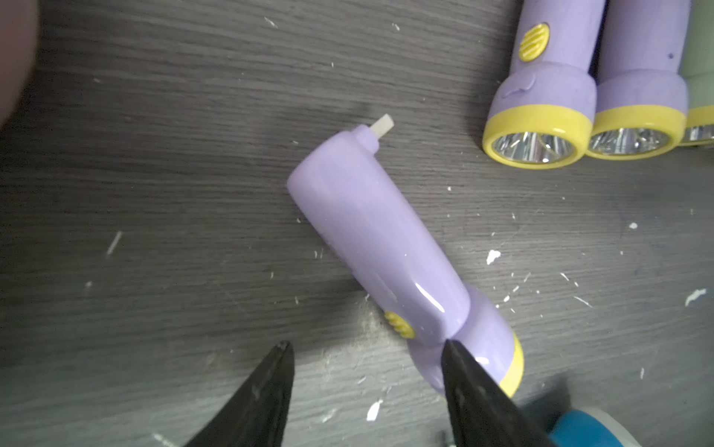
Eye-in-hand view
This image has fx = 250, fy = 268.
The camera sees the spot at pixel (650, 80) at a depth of 129 millimeters.
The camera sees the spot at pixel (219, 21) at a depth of 102 millimeters.
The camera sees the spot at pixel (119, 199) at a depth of 94 millimeters.
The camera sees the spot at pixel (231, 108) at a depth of 104 millimeters.
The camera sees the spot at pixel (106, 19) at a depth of 91 millimeters.
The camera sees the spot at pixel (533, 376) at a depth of 164 millimeters.
